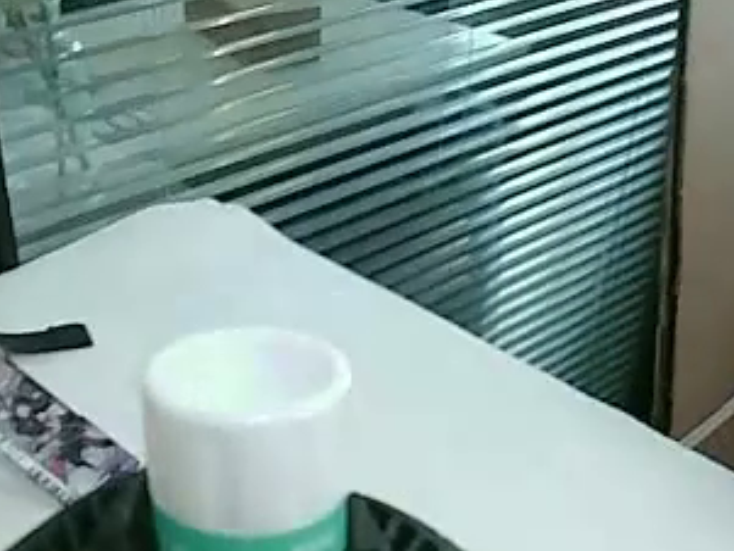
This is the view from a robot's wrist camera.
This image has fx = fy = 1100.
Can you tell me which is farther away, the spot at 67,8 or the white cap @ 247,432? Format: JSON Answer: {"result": "spot at 67,8"}
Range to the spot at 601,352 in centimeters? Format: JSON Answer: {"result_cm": 148}
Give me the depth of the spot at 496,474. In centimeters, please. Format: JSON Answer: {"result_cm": 59}
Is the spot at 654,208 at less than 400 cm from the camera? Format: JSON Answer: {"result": true}
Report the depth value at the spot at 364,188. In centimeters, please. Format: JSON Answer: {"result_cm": 107}
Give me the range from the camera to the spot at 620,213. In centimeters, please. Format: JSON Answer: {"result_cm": 140}
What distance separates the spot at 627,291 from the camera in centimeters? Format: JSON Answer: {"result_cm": 147}
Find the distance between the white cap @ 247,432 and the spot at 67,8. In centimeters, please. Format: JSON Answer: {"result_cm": 74}
